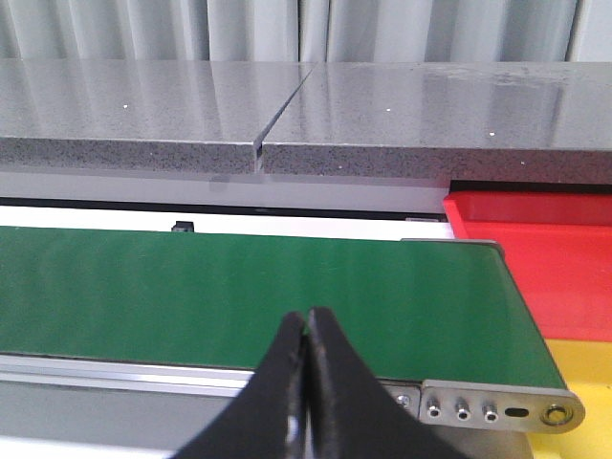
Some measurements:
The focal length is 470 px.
range to pixel x=31, y=307 (mm) ... 309
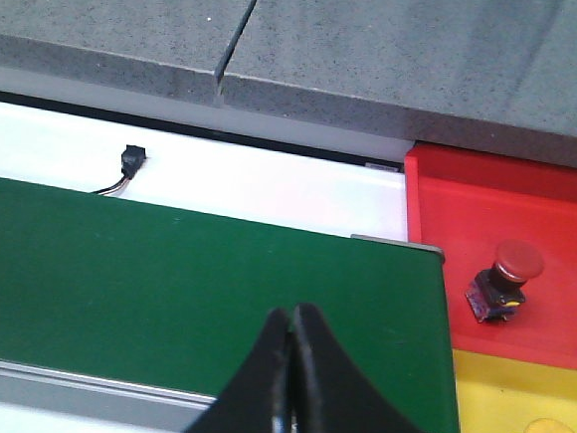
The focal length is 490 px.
range to pixel x=24, y=346 (mm) ... 311
